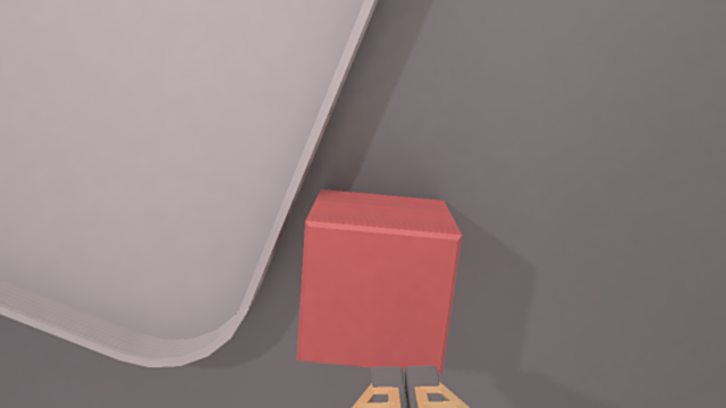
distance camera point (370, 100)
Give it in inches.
8.1
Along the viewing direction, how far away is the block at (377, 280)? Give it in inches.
6.7
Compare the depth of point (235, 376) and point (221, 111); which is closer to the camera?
point (221, 111)
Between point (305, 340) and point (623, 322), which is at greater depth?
point (623, 322)
